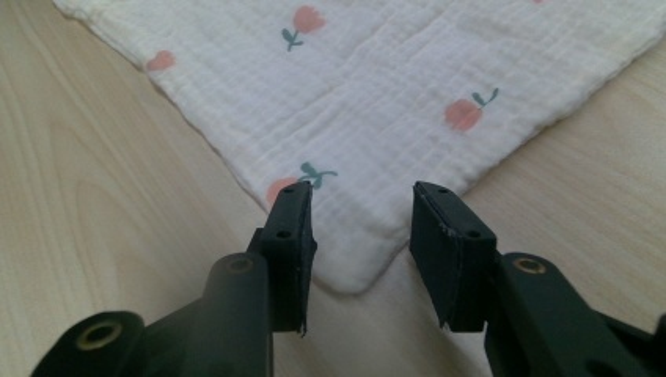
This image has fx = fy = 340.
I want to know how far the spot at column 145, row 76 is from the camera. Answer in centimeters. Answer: 16.3 cm.
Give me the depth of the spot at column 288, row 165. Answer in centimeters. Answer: 12.9 cm.
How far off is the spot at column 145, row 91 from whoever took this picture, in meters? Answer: 0.158 m.
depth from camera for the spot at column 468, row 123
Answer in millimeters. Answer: 132 mm.
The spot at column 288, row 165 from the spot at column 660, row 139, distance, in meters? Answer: 0.135 m.
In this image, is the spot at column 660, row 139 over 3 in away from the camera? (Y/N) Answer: Y.
